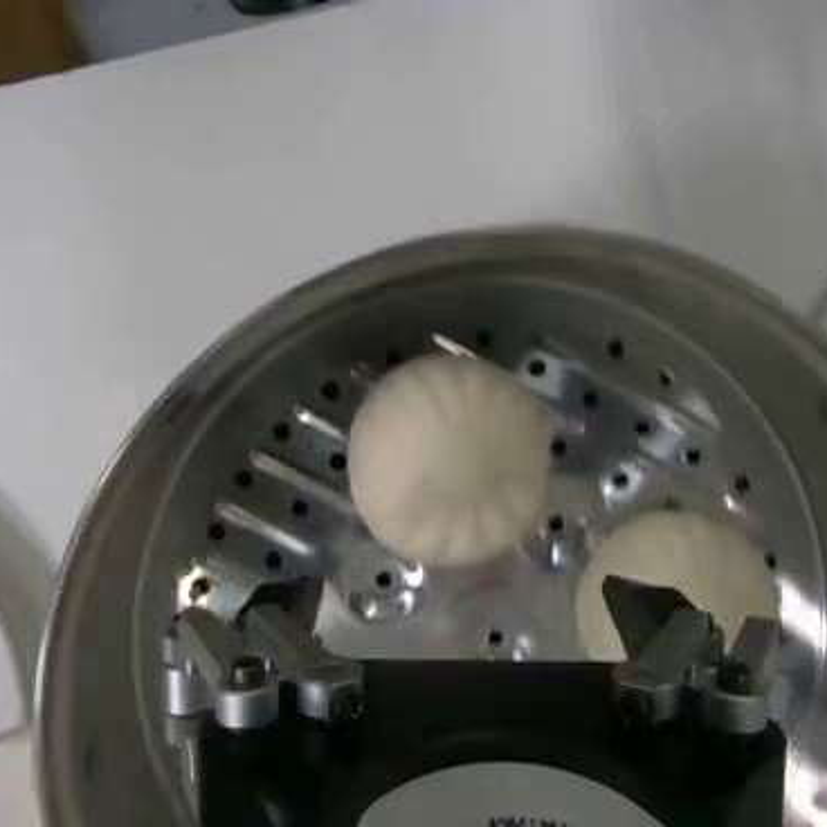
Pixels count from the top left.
> Can I get the width of the cream dough at pixel (450,434)?
2.8 inches
> i need the depth for the cream dough at pixel (450,434)
9.8 inches
